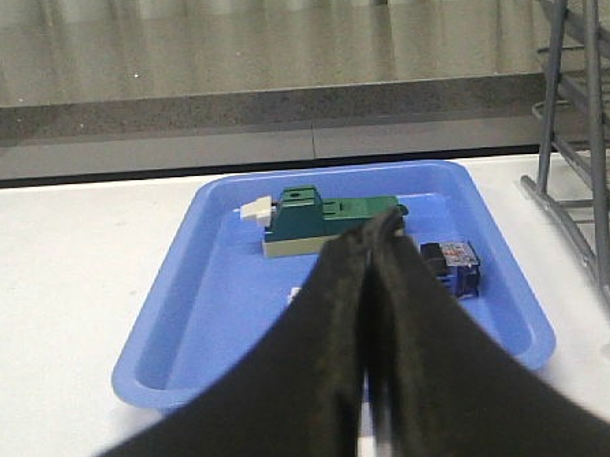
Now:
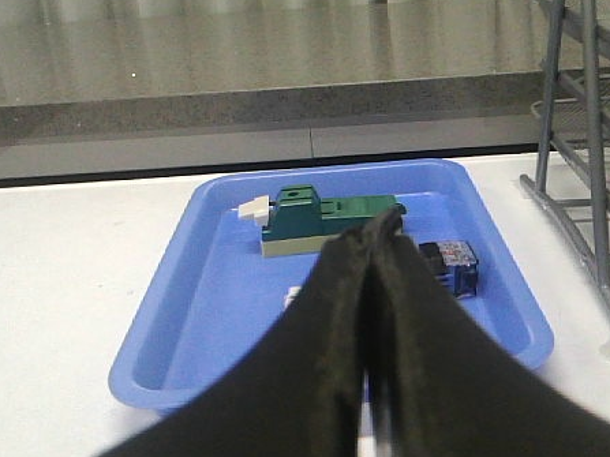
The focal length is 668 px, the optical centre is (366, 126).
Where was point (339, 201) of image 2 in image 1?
[341, 201]
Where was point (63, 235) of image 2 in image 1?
[66, 235]
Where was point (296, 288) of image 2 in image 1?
[297, 288]
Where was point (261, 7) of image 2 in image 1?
[263, 8]
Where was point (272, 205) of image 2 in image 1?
[274, 206]
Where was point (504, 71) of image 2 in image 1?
[505, 72]
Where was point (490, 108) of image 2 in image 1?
[492, 109]
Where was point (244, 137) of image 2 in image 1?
[247, 138]
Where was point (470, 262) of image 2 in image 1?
[471, 263]
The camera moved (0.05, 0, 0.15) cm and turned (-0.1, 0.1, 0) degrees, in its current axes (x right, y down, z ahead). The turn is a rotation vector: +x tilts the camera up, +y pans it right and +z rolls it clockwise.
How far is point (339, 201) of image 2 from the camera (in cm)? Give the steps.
In image 1: (341, 201)
Lens distortion: small
With the camera's turn undone = (341, 201) rotated by (0.1, -0.1, 0) degrees = (340, 200)
Disparity in x = 340 - 339 = 1 px, too small to triangulate
Depth by eye ~ 58.4 cm
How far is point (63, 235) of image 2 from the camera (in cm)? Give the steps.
In image 1: (66, 235)
Lens distortion: small
With the camera's turn undone = (66, 235) rotated by (0.1, -0.1, 0) degrees = (65, 234)
Disparity in x = 65 - 63 = 2 px, too small to triangulate
Depth by eye ~ 63.3 cm
